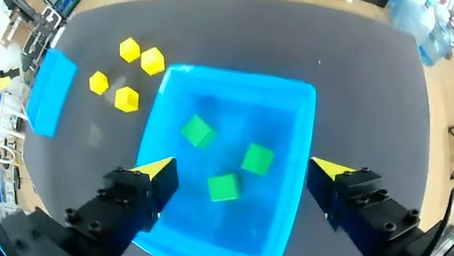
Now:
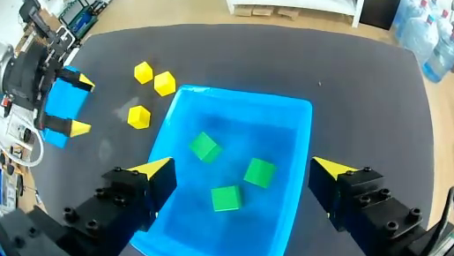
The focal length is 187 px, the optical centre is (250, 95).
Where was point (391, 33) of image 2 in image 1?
[386, 12]
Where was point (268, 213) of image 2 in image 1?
[266, 199]
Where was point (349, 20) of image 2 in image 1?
out of view
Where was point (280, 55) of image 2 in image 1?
[277, 30]
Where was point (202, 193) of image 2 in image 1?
[198, 182]
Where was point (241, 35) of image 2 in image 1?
[234, 8]
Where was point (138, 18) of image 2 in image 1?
out of view
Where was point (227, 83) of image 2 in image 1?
[220, 60]
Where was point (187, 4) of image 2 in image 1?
out of view
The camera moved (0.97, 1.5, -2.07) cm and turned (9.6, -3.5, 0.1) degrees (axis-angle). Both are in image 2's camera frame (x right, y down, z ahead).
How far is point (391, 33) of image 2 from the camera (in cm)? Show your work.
Match in image 1: (386, 12)
Lens distortion: too large to triangulate
Depth by eye: about 118.8 cm
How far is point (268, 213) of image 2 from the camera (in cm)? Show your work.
Match in image 1: (266, 199)
Lens distortion: too large to triangulate
Depth by eye: about 20.7 cm
